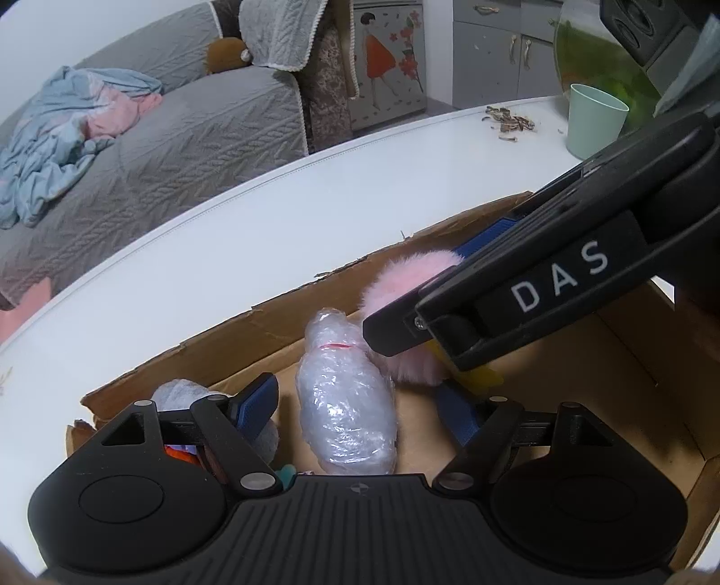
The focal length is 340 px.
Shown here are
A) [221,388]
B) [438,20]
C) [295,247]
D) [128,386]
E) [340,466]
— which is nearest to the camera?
[340,466]

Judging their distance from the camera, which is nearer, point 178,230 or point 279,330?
point 279,330

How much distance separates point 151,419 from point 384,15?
1.45 meters

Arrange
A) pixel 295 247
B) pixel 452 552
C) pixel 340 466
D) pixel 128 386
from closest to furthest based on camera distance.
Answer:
pixel 452 552 < pixel 340 466 < pixel 128 386 < pixel 295 247

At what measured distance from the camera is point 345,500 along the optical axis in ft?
0.18

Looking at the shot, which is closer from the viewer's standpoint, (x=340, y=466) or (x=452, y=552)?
(x=452, y=552)

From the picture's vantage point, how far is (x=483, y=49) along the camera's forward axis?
0.94 meters

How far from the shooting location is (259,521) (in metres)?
0.05

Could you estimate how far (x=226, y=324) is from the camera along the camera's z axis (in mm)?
150

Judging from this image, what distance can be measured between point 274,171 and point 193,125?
0.66 meters

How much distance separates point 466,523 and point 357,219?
0.774ft

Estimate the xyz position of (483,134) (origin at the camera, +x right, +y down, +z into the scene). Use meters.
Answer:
(0.147, -0.198, 0.339)

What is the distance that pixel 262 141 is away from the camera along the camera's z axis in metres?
0.89

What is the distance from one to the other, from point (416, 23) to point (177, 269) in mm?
1444

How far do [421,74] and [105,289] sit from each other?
59.64 inches

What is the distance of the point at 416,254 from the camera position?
0.18 m

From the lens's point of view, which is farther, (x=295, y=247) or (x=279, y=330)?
(x=295, y=247)

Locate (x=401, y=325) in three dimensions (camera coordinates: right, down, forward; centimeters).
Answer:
(1.4, 0.7, 10.7)

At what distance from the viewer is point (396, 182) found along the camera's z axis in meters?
0.29

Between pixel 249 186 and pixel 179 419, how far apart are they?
276 mm

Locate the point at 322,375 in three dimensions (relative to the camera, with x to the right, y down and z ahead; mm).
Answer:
(-14, 28, 128)

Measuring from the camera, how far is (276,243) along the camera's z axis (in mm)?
251

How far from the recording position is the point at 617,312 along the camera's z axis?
0.17 m
